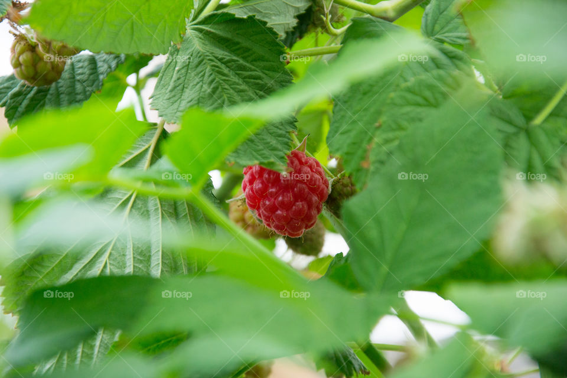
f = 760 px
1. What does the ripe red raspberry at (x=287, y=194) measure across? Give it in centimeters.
2.0 cm
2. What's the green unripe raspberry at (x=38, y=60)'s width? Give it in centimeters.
1.4 cm
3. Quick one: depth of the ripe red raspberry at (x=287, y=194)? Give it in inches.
7.3 in
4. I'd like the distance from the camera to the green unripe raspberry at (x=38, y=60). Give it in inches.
7.6 in
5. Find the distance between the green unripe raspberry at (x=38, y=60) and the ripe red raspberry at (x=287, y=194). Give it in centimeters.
7.2 cm
